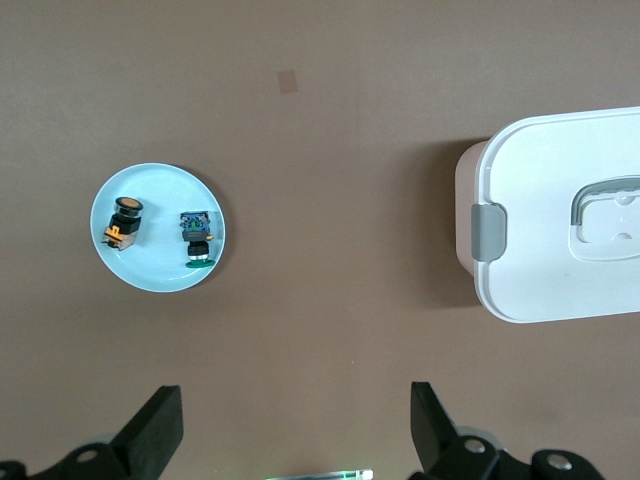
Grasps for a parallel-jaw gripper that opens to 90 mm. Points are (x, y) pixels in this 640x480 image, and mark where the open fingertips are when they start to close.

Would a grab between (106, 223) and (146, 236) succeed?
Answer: Yes

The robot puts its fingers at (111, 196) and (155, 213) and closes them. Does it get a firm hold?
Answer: Yes

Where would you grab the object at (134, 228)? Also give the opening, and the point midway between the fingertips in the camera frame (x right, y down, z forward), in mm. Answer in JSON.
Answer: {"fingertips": [[108, 213], [152, 229]], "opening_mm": 63, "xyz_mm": [-271, -32, 543]}

